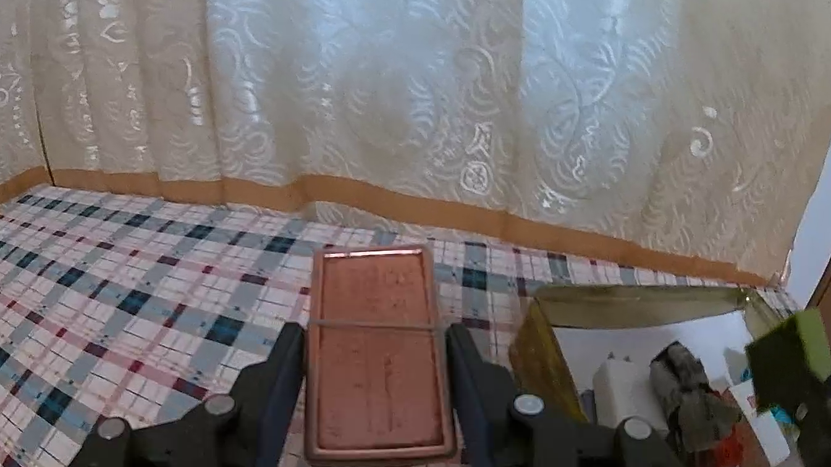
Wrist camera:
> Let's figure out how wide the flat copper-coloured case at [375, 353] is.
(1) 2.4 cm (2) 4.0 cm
2
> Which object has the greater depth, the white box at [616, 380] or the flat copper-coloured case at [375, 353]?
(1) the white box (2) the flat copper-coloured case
1
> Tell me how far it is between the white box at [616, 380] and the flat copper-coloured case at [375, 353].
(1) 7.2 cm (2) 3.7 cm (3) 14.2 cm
3
